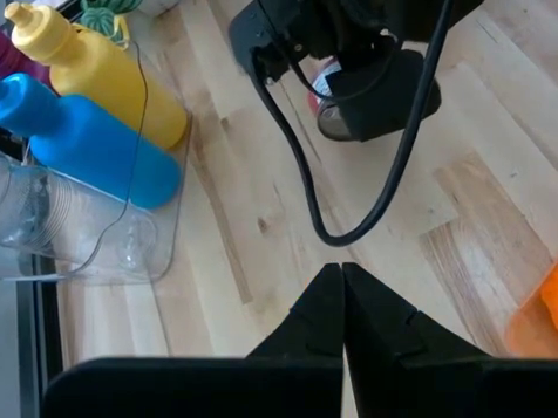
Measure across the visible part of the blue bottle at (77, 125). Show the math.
Actual size ~ 7.0 cm
Opposite edges: (56, 170), (90, 101)
Size in pixels = sqrt((90 - 56)**2 + (170 - 101)**2) = 77 px
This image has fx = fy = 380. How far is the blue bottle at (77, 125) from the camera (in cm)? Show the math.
Depth = focal length * actual size / size in pixels = 380 * 7.0 / 77 = 34.5 cm
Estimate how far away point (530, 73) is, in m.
0.351
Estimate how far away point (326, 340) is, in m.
0.064
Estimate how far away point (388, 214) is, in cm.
35.3
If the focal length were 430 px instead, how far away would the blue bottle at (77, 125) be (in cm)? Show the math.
Depth = focal length * actual size / size in pixels = 430 * 7.0 / 77 = 39.1 cm
